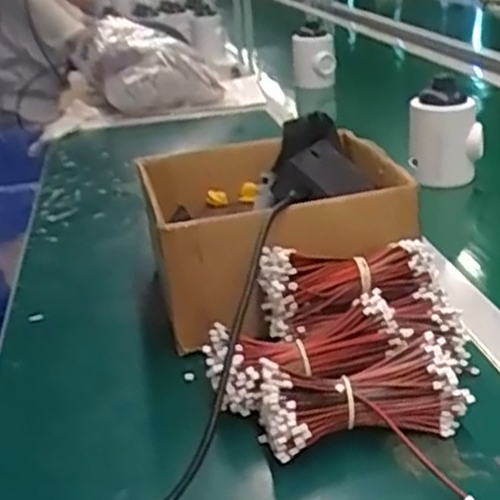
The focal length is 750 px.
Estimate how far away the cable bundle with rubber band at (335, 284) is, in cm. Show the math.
Endpoints: (257, 285), (432, 276)
Actual size ~ 12.7 cm
Size in the image = sqrt((432 - 257)**2 + (285 - 276)**2) = 175 px
Distance from the camera = focal length * actual size / size in the image = 750 * 12.7 / 175 = 54.4 cm
